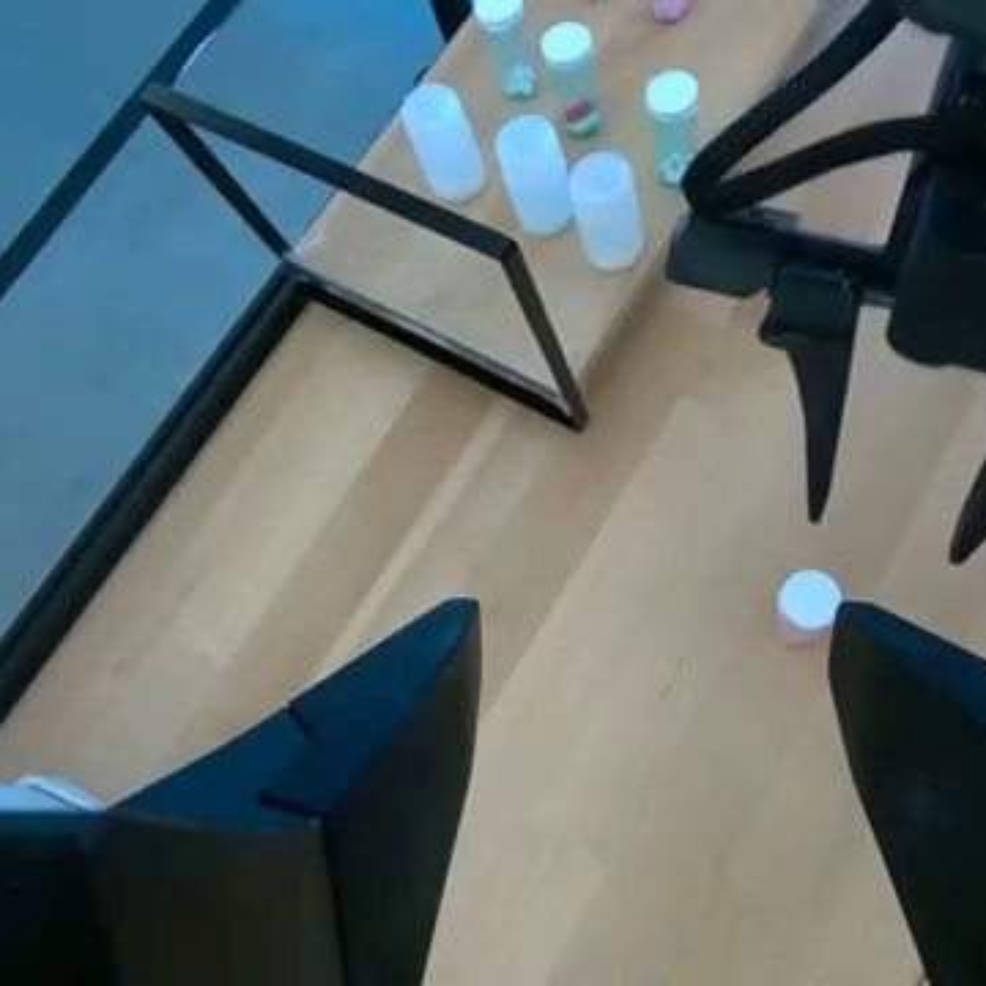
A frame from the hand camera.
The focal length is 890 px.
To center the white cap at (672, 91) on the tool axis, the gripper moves 4 centimeters right and 10 centimeters up.
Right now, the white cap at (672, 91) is 40 centimeters from the gripper tips.
